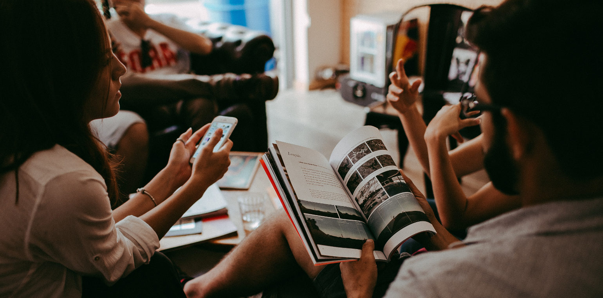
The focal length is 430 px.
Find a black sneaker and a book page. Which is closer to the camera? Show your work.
Black sneaker: pixel (244, 88), depth ≈ 165.6 cm
Book page: pixel (377, 188), depth ≈ 78.7 cm
Compare the depths: 78.7 < 165.6
Closer to the camera: book page
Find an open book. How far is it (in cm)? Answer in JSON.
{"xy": [346, 197], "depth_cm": 79.3}
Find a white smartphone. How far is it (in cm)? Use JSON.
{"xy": [215, 126], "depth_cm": 105.6}
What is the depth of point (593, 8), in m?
0.448
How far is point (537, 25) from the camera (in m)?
0.466
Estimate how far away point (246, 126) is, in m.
1.744
